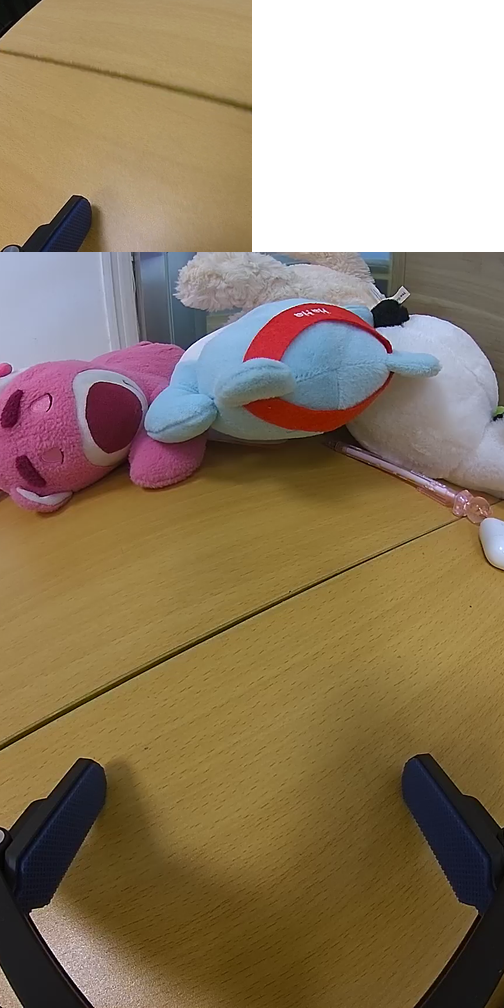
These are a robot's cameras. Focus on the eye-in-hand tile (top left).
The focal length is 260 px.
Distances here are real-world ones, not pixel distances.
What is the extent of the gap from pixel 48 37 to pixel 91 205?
159 mm

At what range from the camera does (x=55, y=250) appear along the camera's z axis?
8.6 centimetres

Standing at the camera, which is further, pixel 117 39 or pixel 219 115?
pixel 117 39

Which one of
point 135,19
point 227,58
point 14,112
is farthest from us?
point 135,19

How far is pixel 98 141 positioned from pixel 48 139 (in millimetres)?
35

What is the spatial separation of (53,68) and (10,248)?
0.469 ft

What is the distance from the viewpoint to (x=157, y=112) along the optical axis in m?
0.146

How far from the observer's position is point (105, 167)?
5.32 inches

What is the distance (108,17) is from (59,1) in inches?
3.43

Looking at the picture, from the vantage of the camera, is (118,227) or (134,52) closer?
(118,227)

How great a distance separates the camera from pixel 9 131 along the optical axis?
6.64 inches

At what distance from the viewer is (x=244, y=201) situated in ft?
0.348

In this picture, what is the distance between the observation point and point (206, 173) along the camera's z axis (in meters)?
0.119

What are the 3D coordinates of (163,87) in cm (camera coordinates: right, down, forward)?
(2.3, -2.4, 15.7)

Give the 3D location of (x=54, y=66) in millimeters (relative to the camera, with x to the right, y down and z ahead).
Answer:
(-59, -46, 194)

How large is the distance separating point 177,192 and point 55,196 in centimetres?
6.6

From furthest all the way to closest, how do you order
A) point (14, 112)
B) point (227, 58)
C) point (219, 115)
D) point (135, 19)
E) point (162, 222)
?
1. point (135, 19)
2. point (14, 112)
3. point (227, 58)
4. point (219, 115)
5. point (162, 222)

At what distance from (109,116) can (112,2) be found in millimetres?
135

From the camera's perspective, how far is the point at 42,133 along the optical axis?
159mm

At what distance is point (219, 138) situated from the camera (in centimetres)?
12.7

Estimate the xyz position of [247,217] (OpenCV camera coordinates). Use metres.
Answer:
(0.053, 0.043, 0.102)

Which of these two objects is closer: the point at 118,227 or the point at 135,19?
the point at 118,227

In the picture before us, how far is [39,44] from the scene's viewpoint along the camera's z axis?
0.215m
